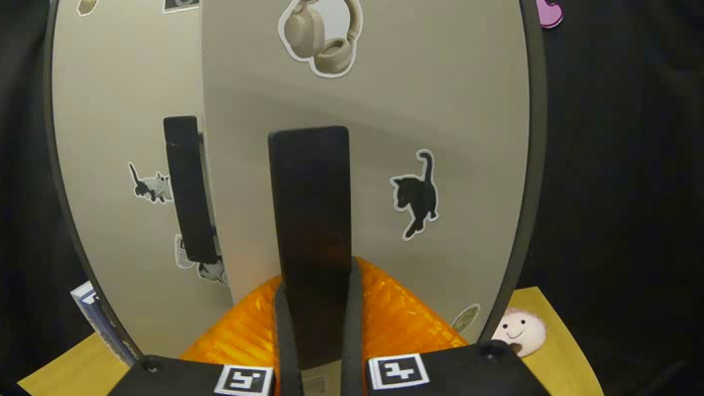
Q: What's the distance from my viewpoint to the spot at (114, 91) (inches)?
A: 5.5
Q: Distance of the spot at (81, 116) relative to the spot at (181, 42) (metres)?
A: 0.094
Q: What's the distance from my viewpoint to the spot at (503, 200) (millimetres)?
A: 176
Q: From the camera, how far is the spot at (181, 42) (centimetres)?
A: 13.1
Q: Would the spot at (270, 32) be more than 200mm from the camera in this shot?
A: no
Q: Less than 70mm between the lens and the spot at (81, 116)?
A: no
